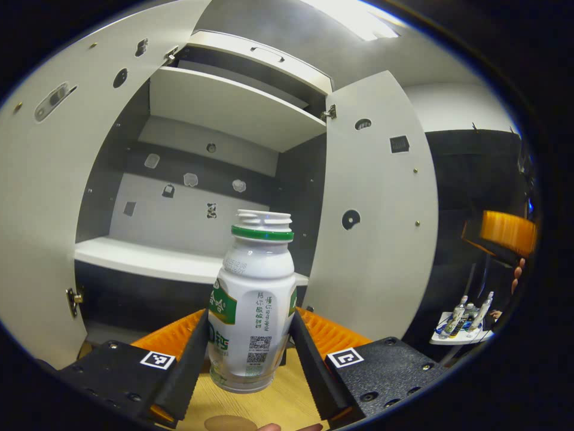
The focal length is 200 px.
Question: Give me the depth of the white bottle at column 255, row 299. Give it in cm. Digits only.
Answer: 9.0

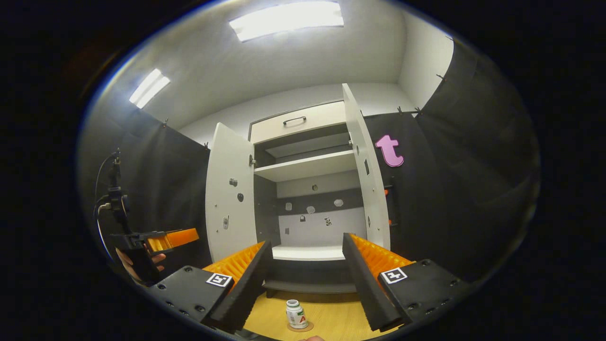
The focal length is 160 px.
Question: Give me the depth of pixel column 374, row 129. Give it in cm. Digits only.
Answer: 111.8

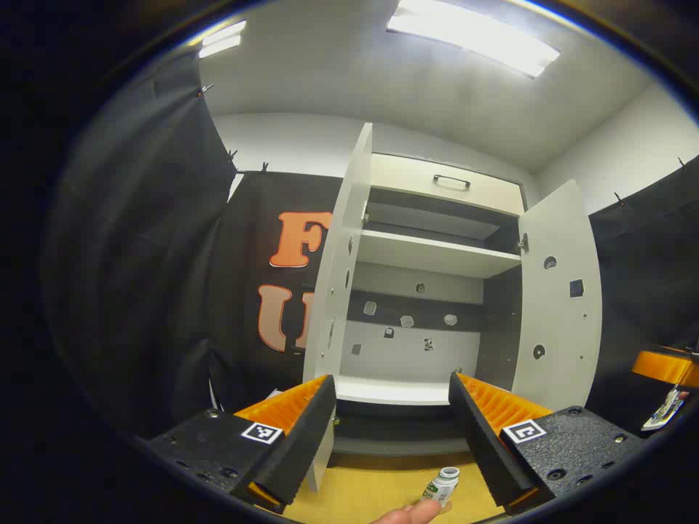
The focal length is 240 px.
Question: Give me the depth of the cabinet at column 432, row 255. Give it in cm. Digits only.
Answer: 61.6

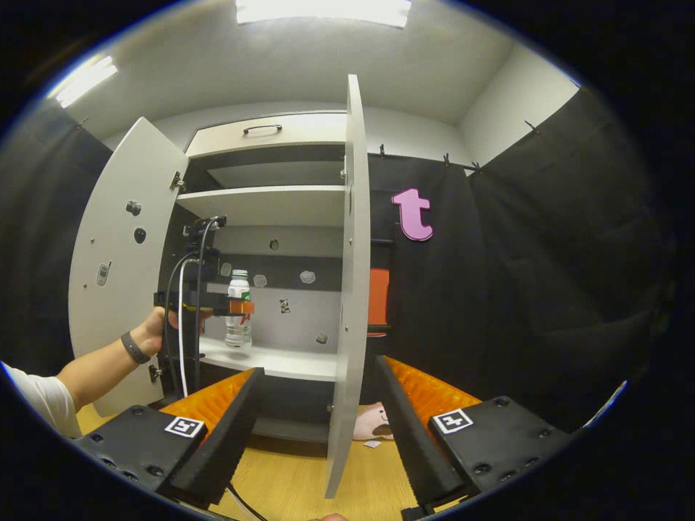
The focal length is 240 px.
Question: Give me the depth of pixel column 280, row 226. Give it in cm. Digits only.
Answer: 83.2

